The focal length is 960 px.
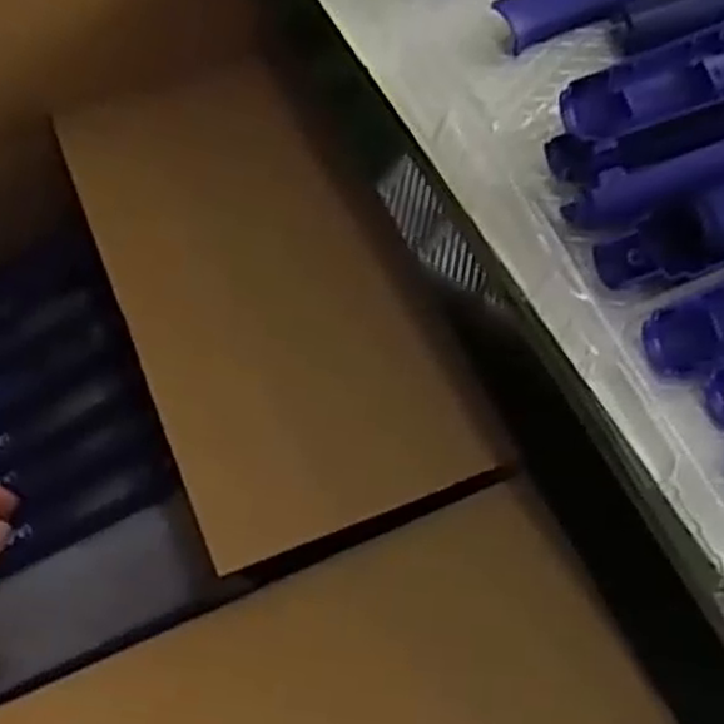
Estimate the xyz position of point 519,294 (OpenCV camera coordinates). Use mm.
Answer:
(73, -31, 447)

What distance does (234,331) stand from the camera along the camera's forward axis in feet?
1.920

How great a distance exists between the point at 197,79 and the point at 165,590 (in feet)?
1.158

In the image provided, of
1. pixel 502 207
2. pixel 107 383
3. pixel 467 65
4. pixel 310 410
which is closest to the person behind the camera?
pixel 502 207

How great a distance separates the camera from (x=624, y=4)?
19.83 inches

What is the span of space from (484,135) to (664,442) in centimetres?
17.0

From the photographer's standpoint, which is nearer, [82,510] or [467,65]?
[467,65]

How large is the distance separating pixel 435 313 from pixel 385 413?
0.083m

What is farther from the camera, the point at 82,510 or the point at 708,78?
the point at 82,510

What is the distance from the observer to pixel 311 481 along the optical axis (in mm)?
536

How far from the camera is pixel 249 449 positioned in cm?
54.3

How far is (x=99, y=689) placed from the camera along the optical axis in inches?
19.90

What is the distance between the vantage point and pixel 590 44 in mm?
519

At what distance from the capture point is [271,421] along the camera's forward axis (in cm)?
55.4

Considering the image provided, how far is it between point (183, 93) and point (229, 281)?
155mm

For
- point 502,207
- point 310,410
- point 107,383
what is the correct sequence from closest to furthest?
point 502,207, point 310,410, point 107,383

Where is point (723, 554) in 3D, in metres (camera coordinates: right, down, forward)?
(0.140, 0.075, 0.373)

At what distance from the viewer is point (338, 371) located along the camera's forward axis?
57.6cm

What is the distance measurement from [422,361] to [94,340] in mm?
273

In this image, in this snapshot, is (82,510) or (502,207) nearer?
(502,207)

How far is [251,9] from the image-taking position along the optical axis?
645 mm

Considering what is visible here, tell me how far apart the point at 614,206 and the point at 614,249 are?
20 millimetres

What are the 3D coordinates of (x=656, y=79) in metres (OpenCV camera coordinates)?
(0.139, -0.133, 0.456)
